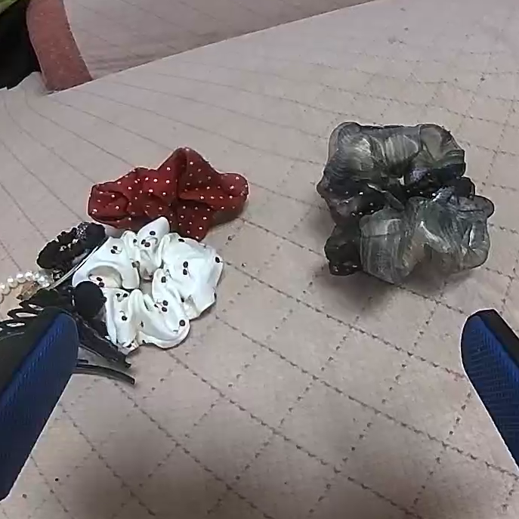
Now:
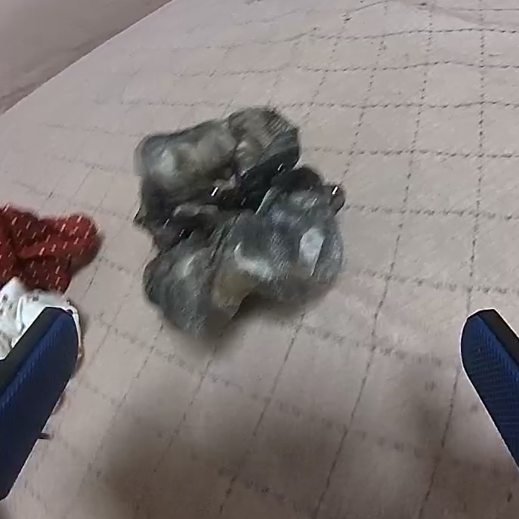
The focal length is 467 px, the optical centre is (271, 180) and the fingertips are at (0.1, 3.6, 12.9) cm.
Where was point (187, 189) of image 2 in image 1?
[373, 173]
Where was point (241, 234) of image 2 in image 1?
[425, 214]
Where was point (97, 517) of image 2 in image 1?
[226, 438]
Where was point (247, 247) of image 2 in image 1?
[431, 225]
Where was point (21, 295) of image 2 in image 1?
[165, 234]
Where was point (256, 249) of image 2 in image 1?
[440, 228]
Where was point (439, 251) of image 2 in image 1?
out of view
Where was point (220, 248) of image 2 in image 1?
[412, 220]
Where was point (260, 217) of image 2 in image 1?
[439, 206]
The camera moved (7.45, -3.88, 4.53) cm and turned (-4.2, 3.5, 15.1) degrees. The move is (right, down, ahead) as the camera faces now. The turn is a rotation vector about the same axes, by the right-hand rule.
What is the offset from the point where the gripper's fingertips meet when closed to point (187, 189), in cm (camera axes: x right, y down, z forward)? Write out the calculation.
Match in image 1: (373, 173)
Lens distortion: small
Without the rotation = (373, 173) rotated by (4.2, -3.5, -15.1) degrees = (335, 117)
Parallax in x = 335 − 187 = 148 px
Pixels from centre = 335 − 271 = 64 px
Depth = (focal length × move right − pixels from centre × move ahead) / parallax = (467 × 7.45 − 64 × 4.53) / 148 = (3479.15 − 289.92) / 148 = 3189.23 / 148 = 21.5 cm
Right of the camera = (x − centre x) × depth / focal length = (187 − 271) × 21.5 / 467 = -3.9 cm
Down from the camera = (y − centre y) × depth / focal length = (189 − 180) × 21.5 / 467 = 0.4 cm
Offset = (right, down, depth) − fingertips = (-3.9, 0.4, 21.5) − (0.1, 3.6, 12.9) = (-4.0, -3.2, 8.6) cm
Between the fingers? no
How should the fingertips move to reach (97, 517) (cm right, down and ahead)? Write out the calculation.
Match in image 1: (226, 438)
Lens distortion: too large to triangulate
Estimated depth ≈ 15.7 cm
Right of the camera ≈ -7.7 cm
Down from the camera ≈ 15.0 cm
Offset = (right, down, depth) − fingertips = (-7.7, 15.0, 15.7) − (0.1, 3.6, 12.9) = (-7.8, 11.4, 2.8) cm
Between the fingers? no
